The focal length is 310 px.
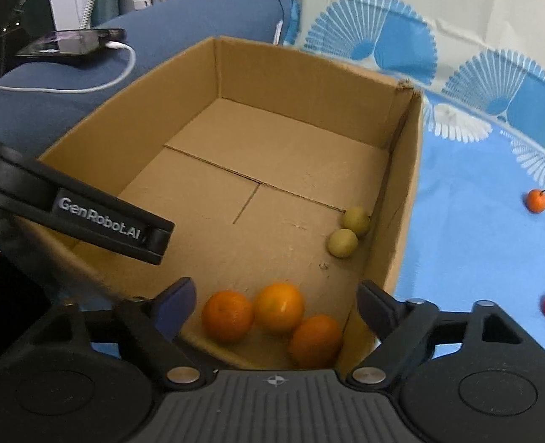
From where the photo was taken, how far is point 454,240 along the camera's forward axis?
0.343 meters

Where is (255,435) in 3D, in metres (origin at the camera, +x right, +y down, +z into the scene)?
(-0.003, 0.035, 0.043)

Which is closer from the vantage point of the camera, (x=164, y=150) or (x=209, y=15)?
(x=164, y=150)

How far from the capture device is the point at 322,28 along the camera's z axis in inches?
21.69

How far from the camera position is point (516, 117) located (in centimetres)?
47.0

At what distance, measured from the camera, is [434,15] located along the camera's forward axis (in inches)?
17.44

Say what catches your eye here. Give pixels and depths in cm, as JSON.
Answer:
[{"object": "blue cloth", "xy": [470, 223], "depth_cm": 35.8}, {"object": "orange-red cherry", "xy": [536, 201], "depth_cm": 36.0}]

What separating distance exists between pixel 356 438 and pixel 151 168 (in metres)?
0.365

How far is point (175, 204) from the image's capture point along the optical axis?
0.327 metres

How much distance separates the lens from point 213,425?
44 mm

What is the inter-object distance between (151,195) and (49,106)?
15.3cm

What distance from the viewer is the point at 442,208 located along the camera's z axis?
0.374 m

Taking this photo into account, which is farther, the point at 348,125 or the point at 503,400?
the point at 348,125

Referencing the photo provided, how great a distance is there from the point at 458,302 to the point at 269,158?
275mm

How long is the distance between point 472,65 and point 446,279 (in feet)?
1.425

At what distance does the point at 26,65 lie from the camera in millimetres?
263

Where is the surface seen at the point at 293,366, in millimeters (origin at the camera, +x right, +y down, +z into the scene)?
(16, 113, 229)

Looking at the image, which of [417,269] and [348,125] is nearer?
[417,269]
